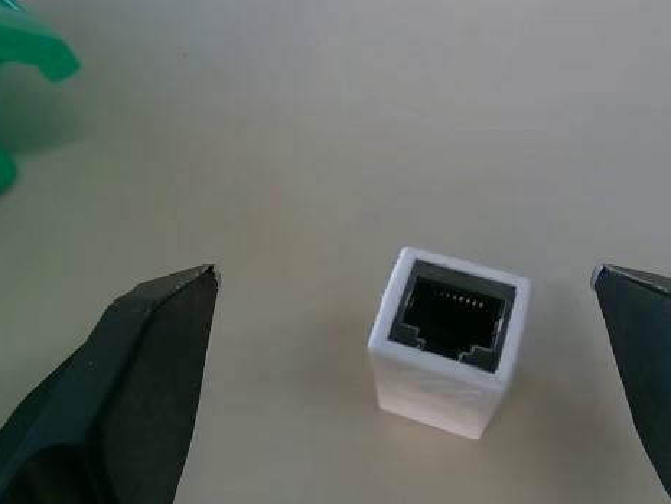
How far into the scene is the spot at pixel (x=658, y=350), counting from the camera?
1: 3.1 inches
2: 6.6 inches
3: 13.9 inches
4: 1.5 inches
1
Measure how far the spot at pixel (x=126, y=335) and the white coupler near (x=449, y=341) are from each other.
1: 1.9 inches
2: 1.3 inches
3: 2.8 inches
1
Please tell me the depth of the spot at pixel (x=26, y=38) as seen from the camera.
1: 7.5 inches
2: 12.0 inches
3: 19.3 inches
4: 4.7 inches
4
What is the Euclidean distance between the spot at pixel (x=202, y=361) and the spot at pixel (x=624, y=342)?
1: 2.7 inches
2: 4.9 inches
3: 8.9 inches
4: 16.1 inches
1
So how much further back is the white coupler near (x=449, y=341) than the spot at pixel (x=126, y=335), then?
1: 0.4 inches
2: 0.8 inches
2
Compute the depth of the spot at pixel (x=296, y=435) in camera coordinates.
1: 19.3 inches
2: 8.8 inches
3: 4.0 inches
3
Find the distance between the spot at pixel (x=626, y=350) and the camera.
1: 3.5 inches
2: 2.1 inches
1
